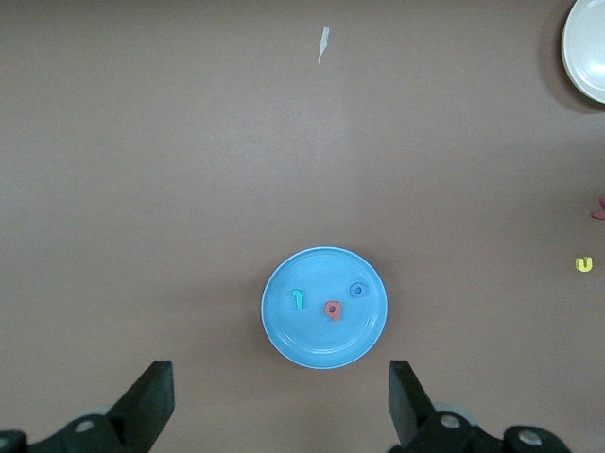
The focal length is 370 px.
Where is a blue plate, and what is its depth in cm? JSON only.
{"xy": [324, 297], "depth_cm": 59.1}
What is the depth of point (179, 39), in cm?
54.3
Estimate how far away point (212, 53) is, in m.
0.548
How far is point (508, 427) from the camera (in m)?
0.637
